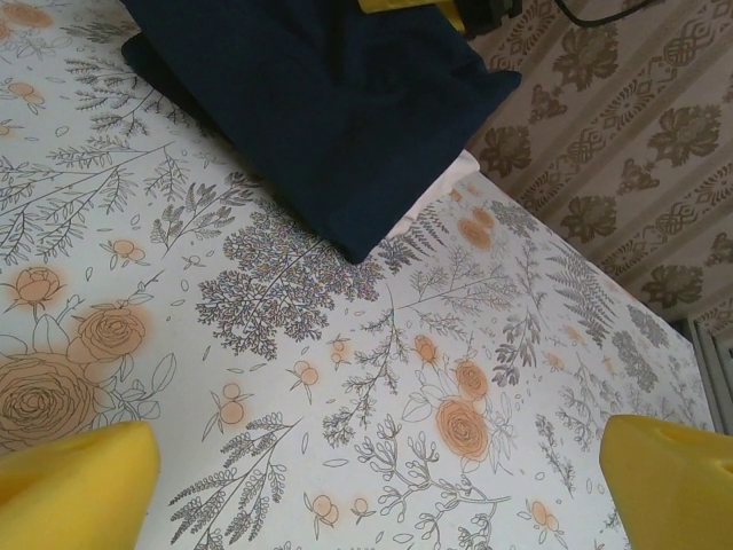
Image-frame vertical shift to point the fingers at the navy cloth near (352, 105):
Up
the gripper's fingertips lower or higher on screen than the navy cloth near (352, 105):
Lower
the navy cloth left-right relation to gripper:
Left
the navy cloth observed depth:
32 cm
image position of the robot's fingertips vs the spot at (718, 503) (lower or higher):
Higher
